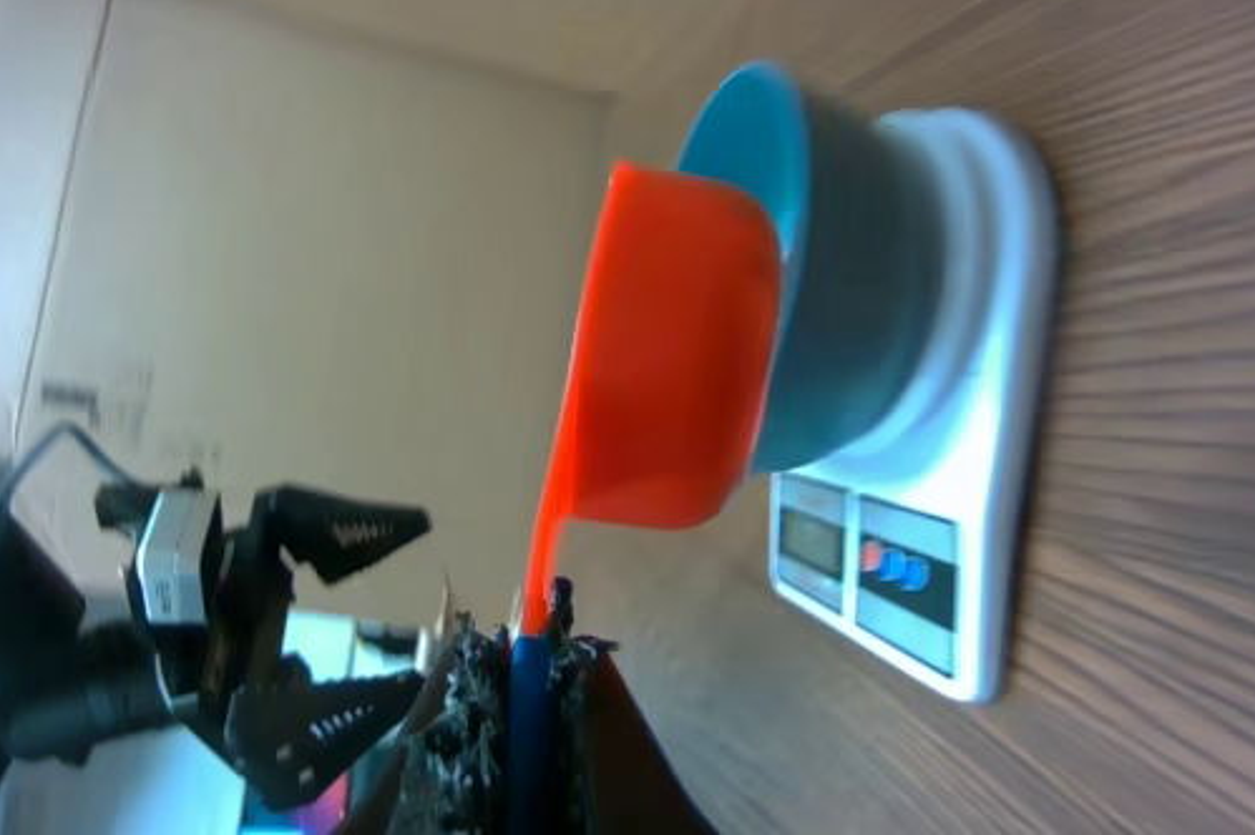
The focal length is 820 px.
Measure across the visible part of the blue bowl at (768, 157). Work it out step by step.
Actual size: about 13.5 cm
Edges: (774, 65), (865, 431)
Size in the image = sqrt((865 - 774)^2 + (431 - 65)^2) = 377 px
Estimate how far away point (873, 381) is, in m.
0.281
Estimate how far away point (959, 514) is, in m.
0.281
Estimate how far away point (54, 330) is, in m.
0.997
